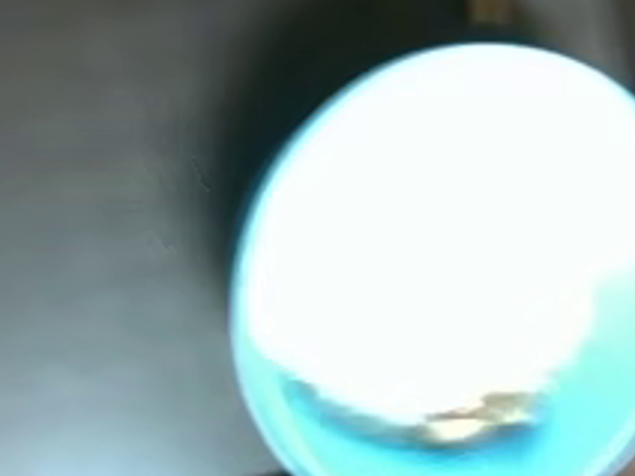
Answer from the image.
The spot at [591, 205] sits 26.6 cm from the camera.
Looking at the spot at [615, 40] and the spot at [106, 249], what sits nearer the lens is the spot at [106, 249].
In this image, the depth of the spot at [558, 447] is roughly 26.5 cm.
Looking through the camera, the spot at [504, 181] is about 26.9 cm away.
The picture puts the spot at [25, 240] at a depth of 24.2 cm.
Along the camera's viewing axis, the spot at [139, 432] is 26.0 cm out.
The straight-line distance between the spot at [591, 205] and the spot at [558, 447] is 6.5 cm.
